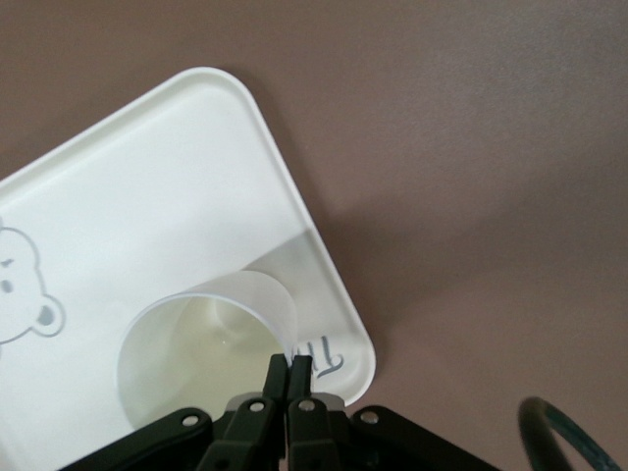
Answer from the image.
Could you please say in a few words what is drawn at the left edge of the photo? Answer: Grey outline of a cartoon animal
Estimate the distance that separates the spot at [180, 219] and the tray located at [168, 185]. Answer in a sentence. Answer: I get 2.2 cm.
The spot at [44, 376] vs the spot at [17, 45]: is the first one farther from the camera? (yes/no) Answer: yes
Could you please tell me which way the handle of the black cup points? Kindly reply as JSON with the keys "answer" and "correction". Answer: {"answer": null, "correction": "The cup is white, not black, and no handle is visible on it."}
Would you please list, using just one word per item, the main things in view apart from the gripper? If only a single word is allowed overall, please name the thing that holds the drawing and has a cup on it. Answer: Tray
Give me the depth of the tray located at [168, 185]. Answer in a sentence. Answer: That's 23.3 cm.
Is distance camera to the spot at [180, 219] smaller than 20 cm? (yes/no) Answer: no
